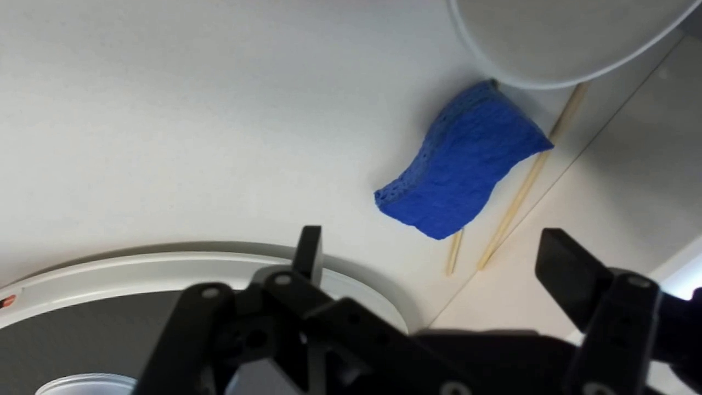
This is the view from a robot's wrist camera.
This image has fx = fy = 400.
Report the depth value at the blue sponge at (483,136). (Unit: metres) 0.255 m
